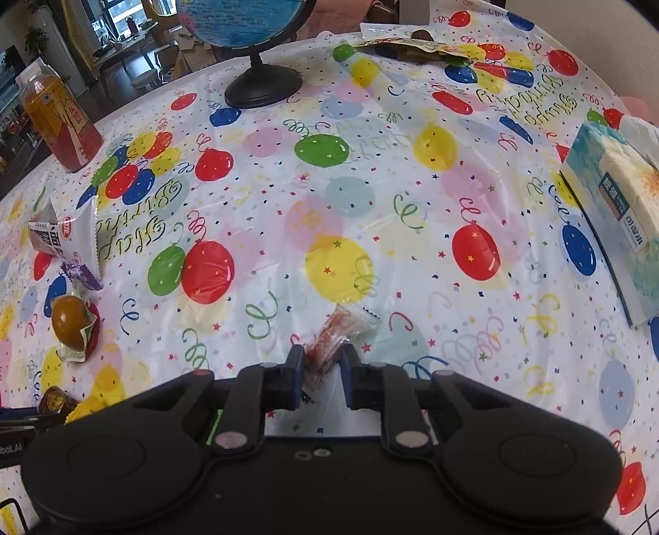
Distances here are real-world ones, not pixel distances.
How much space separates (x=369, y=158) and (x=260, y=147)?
0.101 metres

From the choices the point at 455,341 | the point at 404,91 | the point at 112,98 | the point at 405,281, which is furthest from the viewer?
the point at 112,98

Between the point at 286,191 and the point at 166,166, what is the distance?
14.6 centimetres

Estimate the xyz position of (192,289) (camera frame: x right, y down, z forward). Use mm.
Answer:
(-90, 6, 199)

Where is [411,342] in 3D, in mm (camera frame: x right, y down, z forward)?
(50, 35, 168)

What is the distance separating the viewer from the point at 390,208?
211mm

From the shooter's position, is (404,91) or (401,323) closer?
(401,323)

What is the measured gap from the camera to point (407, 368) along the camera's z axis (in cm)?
16.2

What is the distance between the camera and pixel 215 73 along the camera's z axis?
0.368m

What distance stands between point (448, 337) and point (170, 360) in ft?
0.567

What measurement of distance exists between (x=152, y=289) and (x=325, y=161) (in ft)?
0.555

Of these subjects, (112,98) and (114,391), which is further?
(112,98)

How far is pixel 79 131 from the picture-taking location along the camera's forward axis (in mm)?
277

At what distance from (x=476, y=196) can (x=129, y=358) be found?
0.280 m

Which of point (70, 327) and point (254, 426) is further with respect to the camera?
point (70, 327)

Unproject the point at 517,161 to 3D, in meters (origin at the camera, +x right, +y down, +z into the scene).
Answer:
(0.165, -0.101, 0.209)

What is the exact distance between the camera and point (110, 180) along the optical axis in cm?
27.6

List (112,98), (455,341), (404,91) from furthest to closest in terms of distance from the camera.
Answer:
(112,98) → (404,91) → (455,341)

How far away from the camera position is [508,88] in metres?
0.270

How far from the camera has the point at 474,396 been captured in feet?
0.249

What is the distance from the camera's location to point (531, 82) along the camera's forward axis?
0.261 m

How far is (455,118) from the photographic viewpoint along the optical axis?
0.235 metres

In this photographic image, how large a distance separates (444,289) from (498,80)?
308mm
